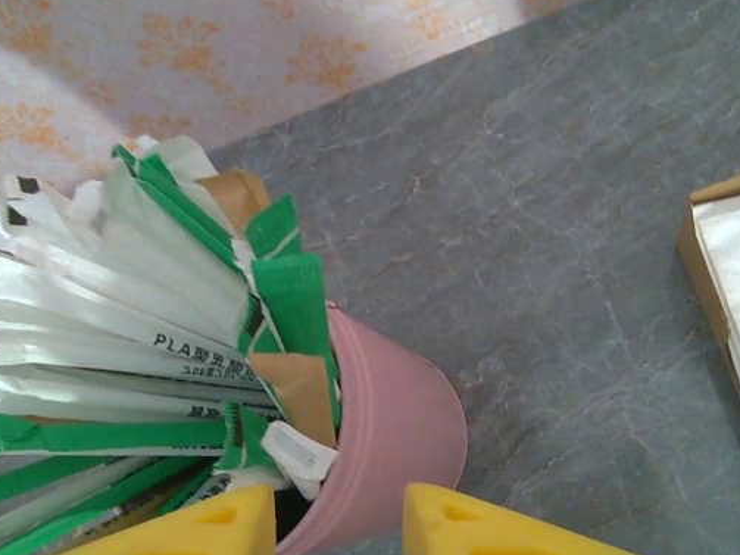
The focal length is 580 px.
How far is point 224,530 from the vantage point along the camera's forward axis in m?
0.072

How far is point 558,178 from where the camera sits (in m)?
0.338

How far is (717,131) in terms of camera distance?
31.2cm

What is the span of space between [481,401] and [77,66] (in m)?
0.324

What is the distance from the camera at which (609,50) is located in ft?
1.144

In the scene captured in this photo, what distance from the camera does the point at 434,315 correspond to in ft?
1.123

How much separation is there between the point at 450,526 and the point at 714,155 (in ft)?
1.000

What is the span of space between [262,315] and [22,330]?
0.094m

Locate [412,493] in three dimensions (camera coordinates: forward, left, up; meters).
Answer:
(0.085, -0.006, -0.032)

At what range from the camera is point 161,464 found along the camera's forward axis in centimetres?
21.1

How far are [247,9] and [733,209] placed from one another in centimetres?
27.6

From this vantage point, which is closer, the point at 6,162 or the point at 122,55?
the point at 122,55

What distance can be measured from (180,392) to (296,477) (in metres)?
0.110

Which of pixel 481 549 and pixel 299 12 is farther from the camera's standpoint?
pixel 299 12

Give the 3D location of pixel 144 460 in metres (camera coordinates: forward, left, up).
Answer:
(0.209, 0.085, -0.069)

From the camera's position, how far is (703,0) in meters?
0.336

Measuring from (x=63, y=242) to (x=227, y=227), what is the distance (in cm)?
4.5

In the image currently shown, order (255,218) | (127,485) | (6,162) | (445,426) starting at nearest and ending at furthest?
(255,218) → (127,485) → (445,426) → (6,162)

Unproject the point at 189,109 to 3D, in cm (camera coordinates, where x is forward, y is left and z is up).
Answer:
(41.1, 13.1, 12.1)

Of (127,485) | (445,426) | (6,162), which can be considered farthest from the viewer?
(6,162)

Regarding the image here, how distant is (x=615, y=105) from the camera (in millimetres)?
338

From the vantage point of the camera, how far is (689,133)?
0.318 meters

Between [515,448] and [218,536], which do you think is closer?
[218,536]
